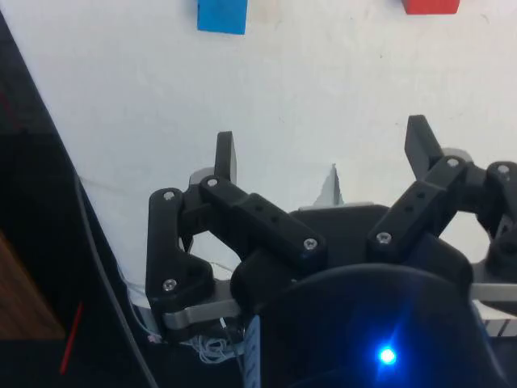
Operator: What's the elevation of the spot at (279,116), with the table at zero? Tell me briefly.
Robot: It's 0.0 centimetres up.
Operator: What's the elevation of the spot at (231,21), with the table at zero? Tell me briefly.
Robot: Its height is 5.2 centimetres.
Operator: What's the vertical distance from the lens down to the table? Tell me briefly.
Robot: The camera is at 52.8 centimetres.
